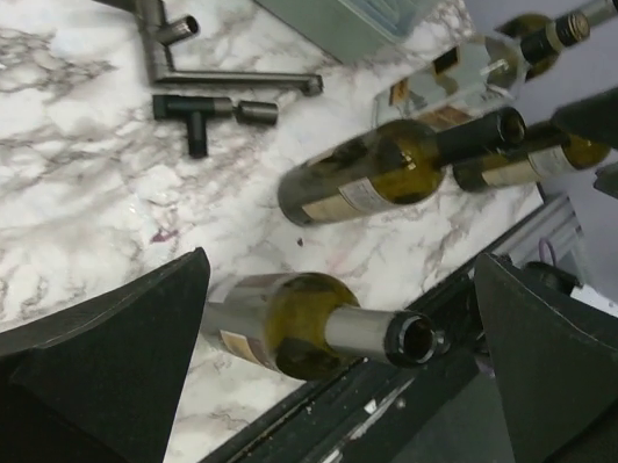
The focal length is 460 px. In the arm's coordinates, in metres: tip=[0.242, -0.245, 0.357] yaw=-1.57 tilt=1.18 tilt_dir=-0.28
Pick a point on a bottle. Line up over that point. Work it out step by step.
Bottle: pixel (296, 324)
Spot straight below the gripper: (151, 293)
Gap right in the picture ≈ 0.054 m
Gap up in the picture ≈ -0.024 m
Picture right, in the arm's axes = (cos(yaw), sin(yaw)) = (cos(-1.57), sin(-1.57)) = (0.001, -1.000)
Picture up, in the arm's axes = (-sin(yaw), cos(yaw)) = (1.000, 0.001)
Move = gap right * picture right + gap up * picture up = 0.054 * (0.001, -1.000) + (-0.024) * (1.000, 0.001) = (-0.024, -0.054) m
Goal = tip + move = (0.242, -0.245) + (-0.024, -0.054) = (0.218, -0.299) m
Distance to move = sqrt((-0.024)^2 + (-0.054)^2) = 0.059 m
Lined up already (within 0.02 m)? 0.059 >= 0.02, so no
